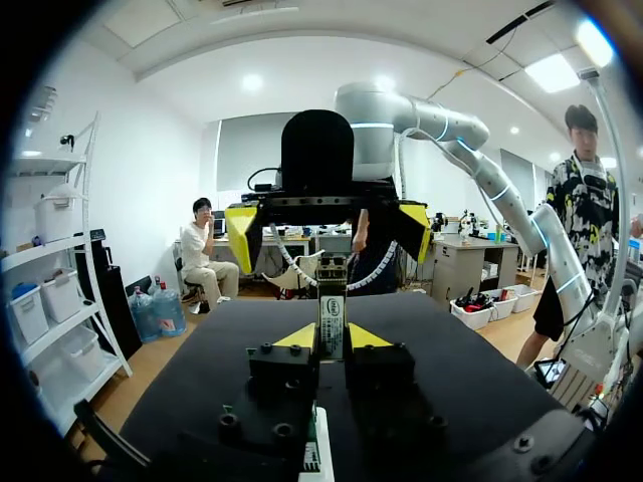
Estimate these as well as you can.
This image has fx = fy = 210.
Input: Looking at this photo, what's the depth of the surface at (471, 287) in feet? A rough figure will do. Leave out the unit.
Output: 5
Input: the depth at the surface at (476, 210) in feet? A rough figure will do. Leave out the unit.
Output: 10
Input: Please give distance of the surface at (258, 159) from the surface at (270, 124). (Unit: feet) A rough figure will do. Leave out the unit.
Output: 2
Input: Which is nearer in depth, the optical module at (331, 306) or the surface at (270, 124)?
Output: optical module at (331, 306)
